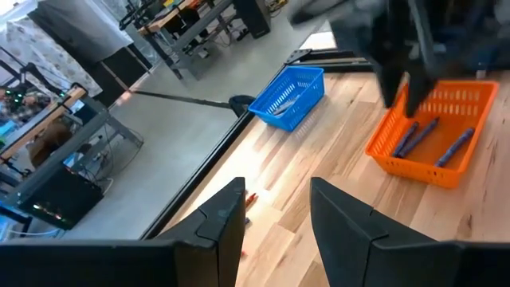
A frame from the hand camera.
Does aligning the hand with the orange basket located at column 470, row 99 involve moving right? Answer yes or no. yes
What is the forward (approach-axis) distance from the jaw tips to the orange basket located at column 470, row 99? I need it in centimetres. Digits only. 25.9
